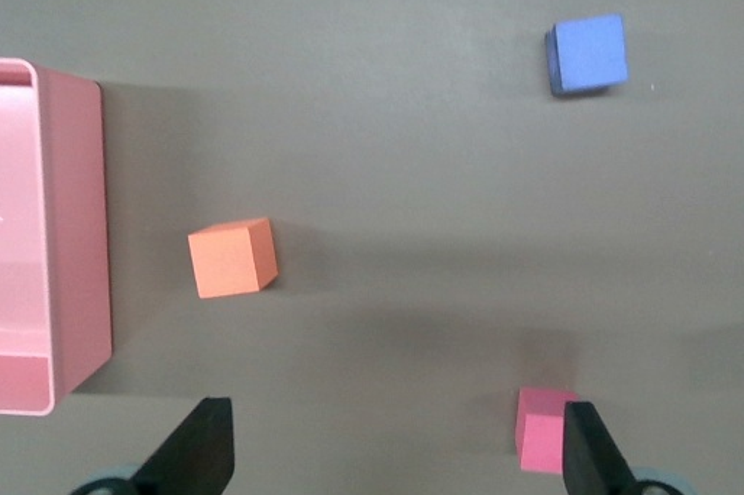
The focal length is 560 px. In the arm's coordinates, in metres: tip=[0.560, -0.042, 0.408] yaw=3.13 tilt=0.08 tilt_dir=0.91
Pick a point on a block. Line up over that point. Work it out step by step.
Block: at (233, 254)
Spot straight below the gripper: (446, 200)
Gap right in the image ≈ -0.201 m
Gap up in the image ≈ -0.039 m
Image right, in the arm's axes = (cos(yaw), sin(yaw)) = (cos(3.13), sin(3.13)) = (-1.000, 0.012)
Image up, in the arm's axes = (-sin(yaw), cos(yaw)) = (-0.012, -1.000)
Move = gap right × image right + gap up × image up = -0.201 × (-1.000, 0.012) + (-0.039) × (-0.012, -1.000) = (0.201, 0.037) m
Goal = tip + move = (0.560, -0.042) + (0.201, 0.037) = (0.761, -0.005) m
Length of the move = √(0.201² + 0.037²) = 0.204 m
Lined up to begin with (within 0.02 m)? 0.204 ≥ 0.02, so no
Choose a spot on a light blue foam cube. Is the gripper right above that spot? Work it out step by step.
Light blue foam cube: at (586, 57)
Spot straight below the gripper: (446, 200)
Gap right in the image ≈ 0.128 m
Gap up in the image ≈ 0.135 m
Image right, in the arm's axes = (cos(yaw), sin(yaw)) = (cos(3.13), sin(3.13)) = (-1.000, 0.012)
Image up, in the arm's axes = (-sin(yaw), cos(yaw)) = (-0.012, -1.000)
Move = gap right × image right + gap up × image up = 0.128 × (-1.000, 0.012) + 0.135 × (-0.012, -1.000) = (-0.130, -0.133) m
Goal = tip + move = (0.560, -0.042) + (-0.130, -0.133) = (0.430, -0.175) m
Length of the move = √((-0.130)² + (-0.133)²) = 0.186 m
Lined up (within 0.02 m)? 0.186 ≥ 0.02, so no
